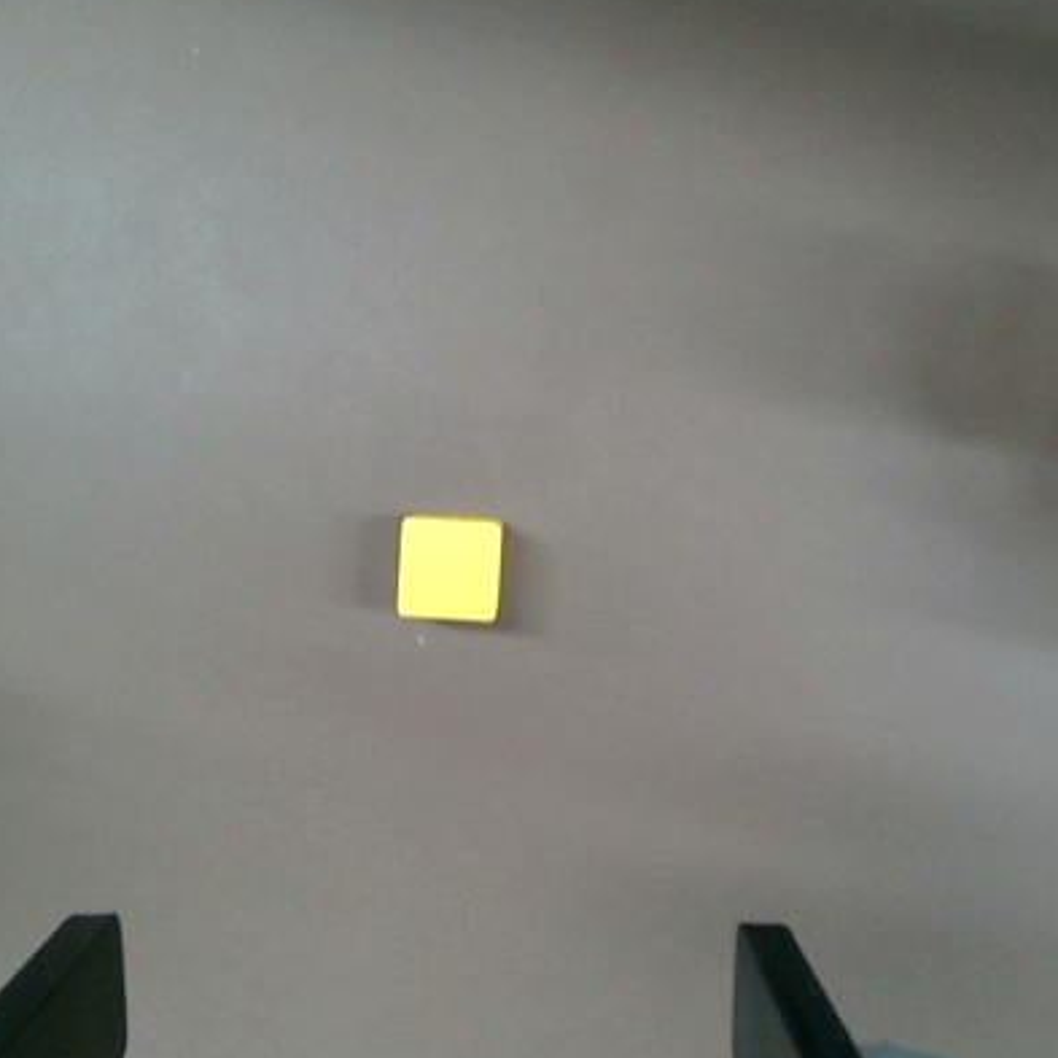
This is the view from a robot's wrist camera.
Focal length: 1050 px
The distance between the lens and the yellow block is 0.519 m.
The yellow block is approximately 0.050 m in width.
